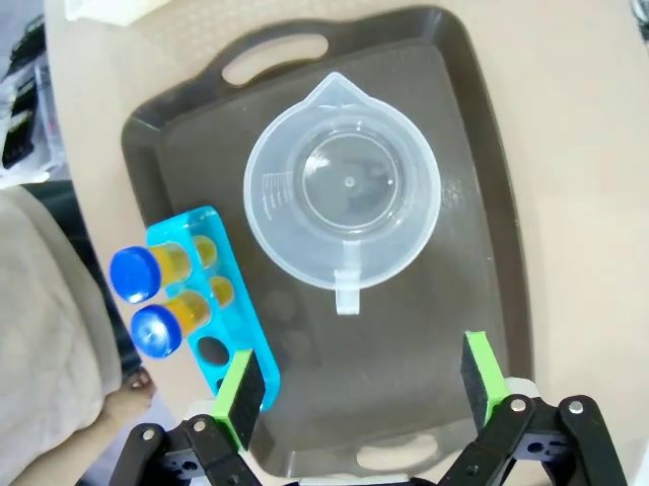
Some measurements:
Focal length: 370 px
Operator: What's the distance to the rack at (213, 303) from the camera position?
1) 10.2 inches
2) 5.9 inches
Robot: 1
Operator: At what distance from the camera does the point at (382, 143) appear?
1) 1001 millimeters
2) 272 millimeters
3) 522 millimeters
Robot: 2
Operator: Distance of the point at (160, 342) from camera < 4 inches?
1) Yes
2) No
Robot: 2
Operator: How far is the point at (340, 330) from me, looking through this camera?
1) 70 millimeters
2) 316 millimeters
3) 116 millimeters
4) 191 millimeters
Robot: 2
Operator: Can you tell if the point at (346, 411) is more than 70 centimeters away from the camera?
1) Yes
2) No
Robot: 2
